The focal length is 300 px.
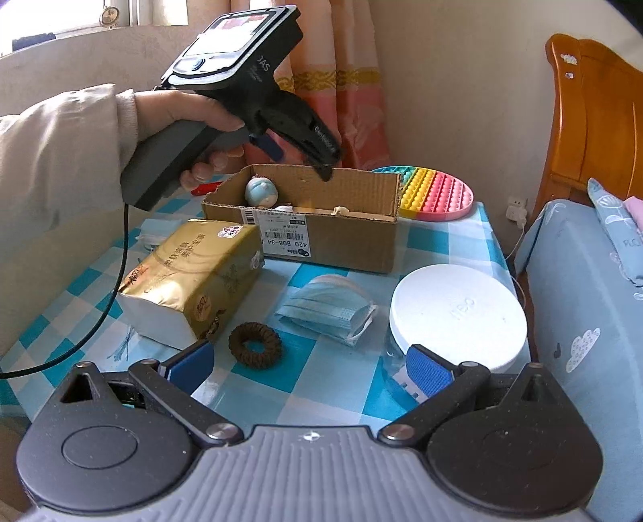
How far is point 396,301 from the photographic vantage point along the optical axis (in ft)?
0.634

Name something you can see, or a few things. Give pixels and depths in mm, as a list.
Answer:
- blue-headed doll (261, 192): 403 mm

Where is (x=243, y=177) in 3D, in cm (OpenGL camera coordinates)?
(-10.3, 14.6, -41.7)

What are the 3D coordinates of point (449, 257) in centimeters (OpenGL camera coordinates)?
(16.9, 2.3, -34.3)

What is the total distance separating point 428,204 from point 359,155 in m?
0.513

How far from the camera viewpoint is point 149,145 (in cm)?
16.1

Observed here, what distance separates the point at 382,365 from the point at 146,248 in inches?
14.23

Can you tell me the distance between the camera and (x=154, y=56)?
0.378 metres

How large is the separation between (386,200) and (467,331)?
0.272 m

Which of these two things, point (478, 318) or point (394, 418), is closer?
point (478, 318)

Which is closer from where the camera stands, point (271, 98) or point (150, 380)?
point (150, 380)

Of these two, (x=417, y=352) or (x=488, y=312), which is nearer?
(x=417, y=352)

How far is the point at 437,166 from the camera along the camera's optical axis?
105.7 cm

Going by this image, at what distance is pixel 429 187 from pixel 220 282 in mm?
389

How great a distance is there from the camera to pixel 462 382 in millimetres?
76

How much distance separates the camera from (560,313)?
579mm

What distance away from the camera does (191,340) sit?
232 millimetres

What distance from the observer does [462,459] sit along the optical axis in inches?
1.71
